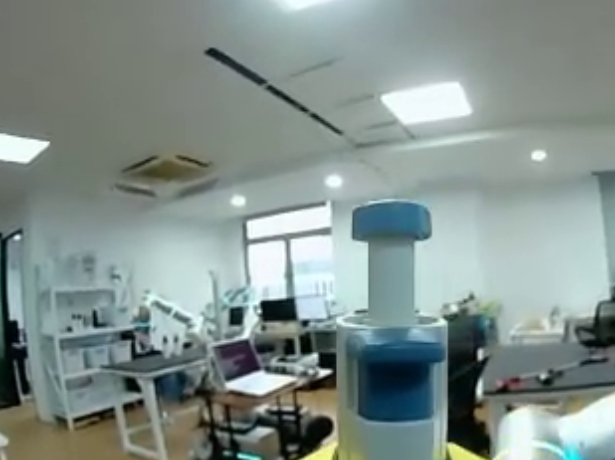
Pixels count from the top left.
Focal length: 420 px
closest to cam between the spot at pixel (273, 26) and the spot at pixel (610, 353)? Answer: the spot at pixel (273, 26)
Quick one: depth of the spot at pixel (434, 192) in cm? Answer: 523 cm
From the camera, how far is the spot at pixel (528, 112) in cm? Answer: 321 cm
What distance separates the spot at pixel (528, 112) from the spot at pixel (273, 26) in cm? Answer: 232 cm
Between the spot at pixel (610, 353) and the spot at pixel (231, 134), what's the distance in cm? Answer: 442 cm
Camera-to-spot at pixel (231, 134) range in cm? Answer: 360 cm
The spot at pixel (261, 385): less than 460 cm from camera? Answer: yes
